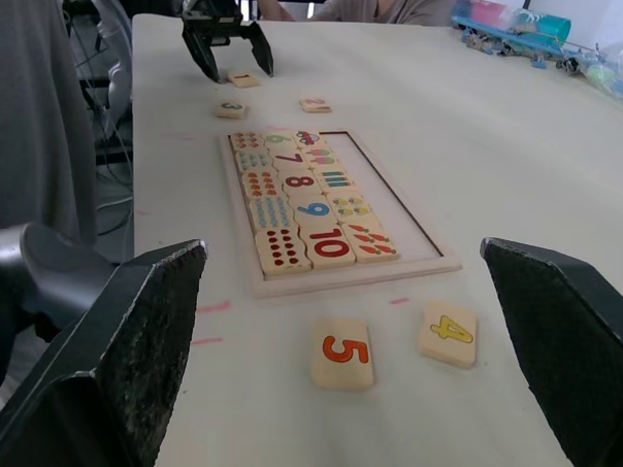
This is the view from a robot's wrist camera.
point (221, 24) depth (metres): 0.472
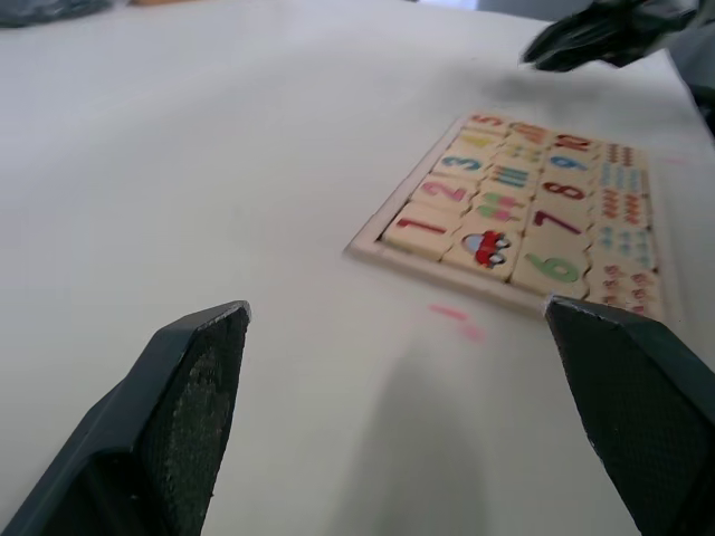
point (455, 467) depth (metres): 0.116
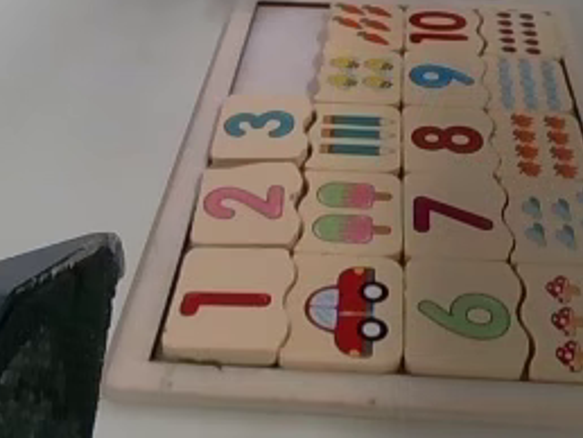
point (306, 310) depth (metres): 0.212
